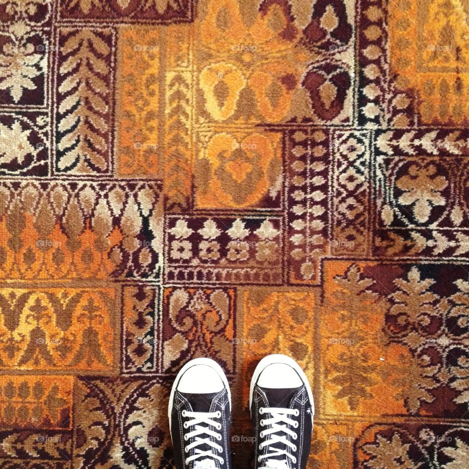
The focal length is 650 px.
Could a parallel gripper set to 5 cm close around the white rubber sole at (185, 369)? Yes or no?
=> No.
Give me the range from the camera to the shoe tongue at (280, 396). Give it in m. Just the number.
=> 1.091
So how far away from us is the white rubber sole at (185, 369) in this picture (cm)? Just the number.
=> 109.1
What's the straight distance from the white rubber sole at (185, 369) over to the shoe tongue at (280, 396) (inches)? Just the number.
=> 6.5
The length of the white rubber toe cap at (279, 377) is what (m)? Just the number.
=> 0.069
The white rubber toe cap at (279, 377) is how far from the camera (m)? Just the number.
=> 1.084
